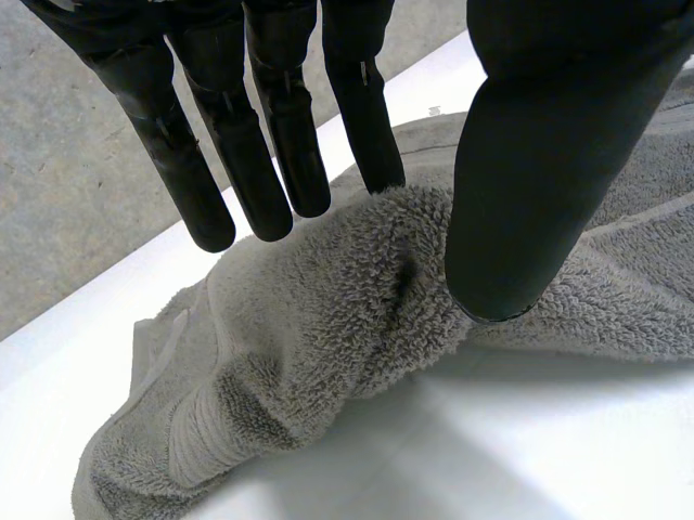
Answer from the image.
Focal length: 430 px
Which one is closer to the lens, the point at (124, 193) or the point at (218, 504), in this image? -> the point at (218, 504)
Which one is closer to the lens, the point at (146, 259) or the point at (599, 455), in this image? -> the point at (599, 455)
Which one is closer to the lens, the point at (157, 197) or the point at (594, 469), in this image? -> the point at (594, 469)
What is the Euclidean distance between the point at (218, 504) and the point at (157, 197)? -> 51.0 centimetres
